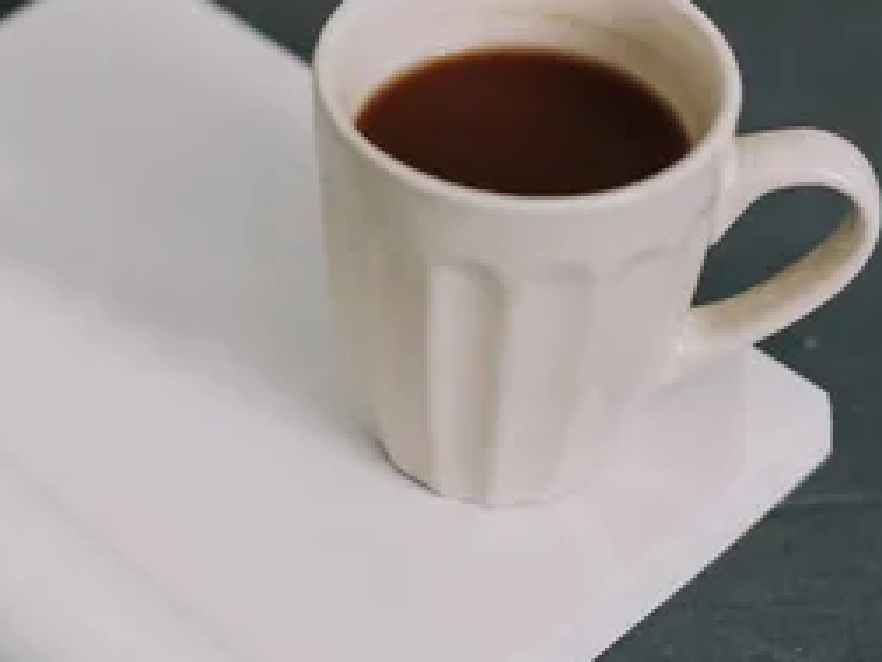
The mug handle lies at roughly 74.0 centimeters from the camera.
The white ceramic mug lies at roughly 70.1 centimeters from the camera.
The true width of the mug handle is 3.1 centimeters.
